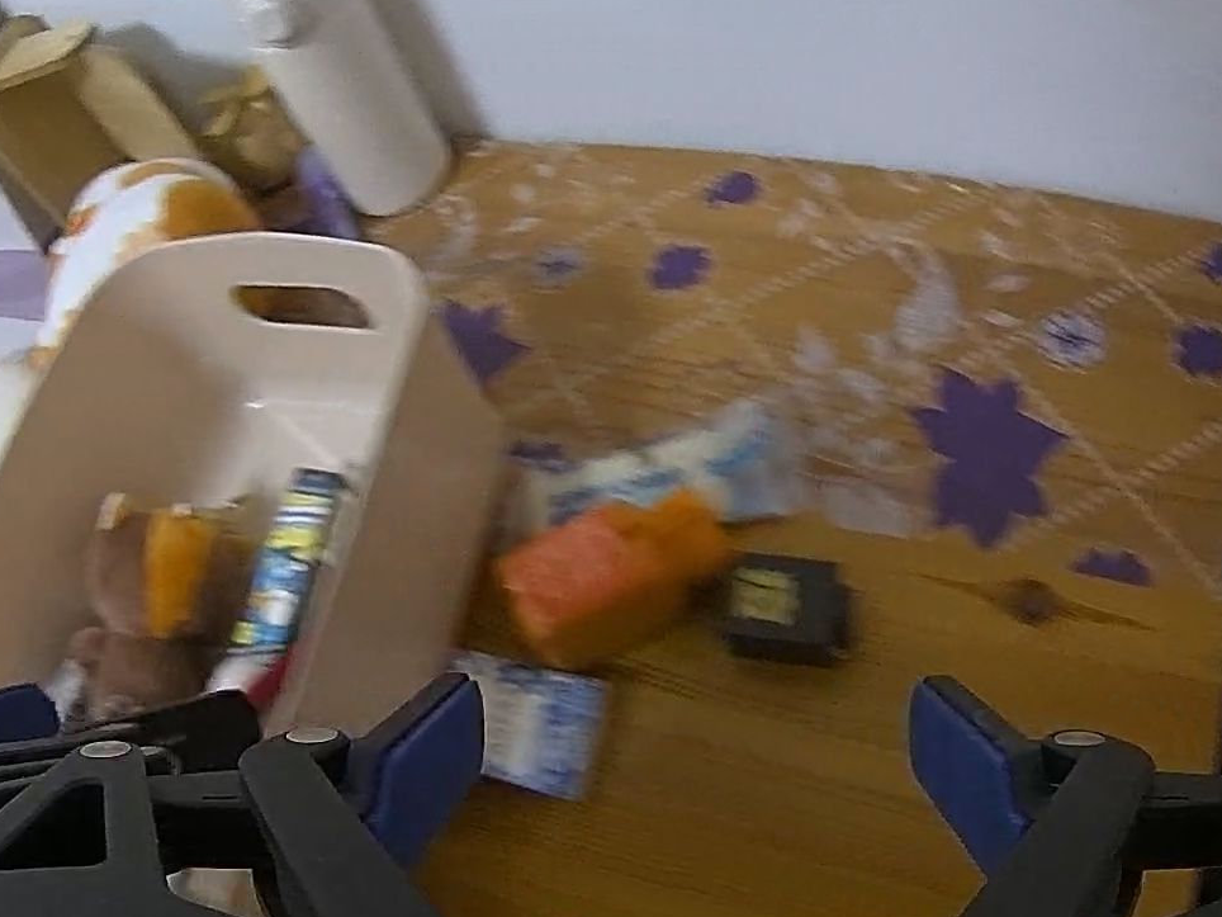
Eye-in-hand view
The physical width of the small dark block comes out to 4.5 centimeters.
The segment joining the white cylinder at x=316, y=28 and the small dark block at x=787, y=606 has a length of 34.5 centimeters.
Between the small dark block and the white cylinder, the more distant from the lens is the white cylinder.
